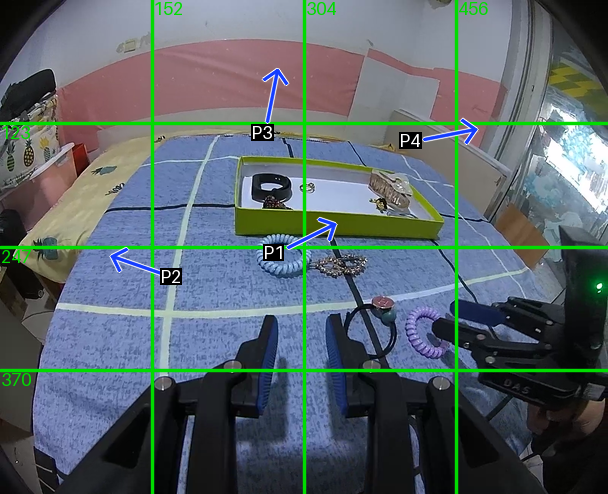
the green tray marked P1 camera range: 9.8 inches
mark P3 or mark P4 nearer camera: mark P4
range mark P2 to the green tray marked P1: 9.6 inches
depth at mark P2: 7.3 inches
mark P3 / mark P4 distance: 44.1 inches
